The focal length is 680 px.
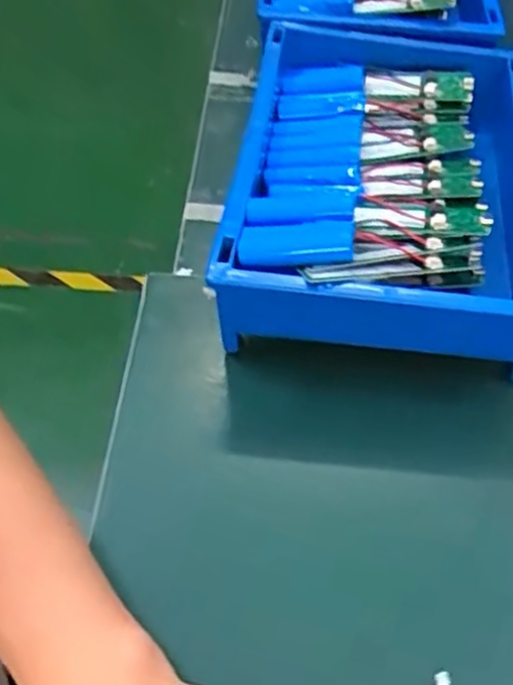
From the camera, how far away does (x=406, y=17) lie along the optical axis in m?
0.586

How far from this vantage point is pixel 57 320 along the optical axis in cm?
145.2

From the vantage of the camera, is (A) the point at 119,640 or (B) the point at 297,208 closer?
(A) the point at 119,640

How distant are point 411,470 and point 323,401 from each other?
86 millimetres

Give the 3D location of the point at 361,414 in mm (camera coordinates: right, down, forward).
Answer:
(74, 50, 465)

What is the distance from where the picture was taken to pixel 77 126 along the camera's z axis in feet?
6.410

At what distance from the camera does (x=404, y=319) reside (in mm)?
404

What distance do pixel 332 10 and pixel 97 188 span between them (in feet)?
4.639

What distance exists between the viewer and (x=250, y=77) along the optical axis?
0.672 m

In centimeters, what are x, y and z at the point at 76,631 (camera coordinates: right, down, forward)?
(-8.1, 13.5, 32.8)

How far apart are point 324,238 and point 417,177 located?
0.122m

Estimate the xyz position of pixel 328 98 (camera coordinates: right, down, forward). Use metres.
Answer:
(0.061, -0.193, 0.556)

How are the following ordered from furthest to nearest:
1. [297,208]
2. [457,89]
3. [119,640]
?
[457,89], [297,208], [119,640]

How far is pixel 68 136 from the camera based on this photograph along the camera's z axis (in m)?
1.943

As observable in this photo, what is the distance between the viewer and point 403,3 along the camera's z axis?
59.0 centimetres

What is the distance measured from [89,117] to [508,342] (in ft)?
5.721

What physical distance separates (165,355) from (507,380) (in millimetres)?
239

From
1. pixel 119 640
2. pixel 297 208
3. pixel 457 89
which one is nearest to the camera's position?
pixel 119 640

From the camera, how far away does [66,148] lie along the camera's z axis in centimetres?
194.8

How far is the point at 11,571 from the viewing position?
1.132 ft

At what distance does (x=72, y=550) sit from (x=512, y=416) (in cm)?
28.4

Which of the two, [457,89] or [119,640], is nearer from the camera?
[119,640]
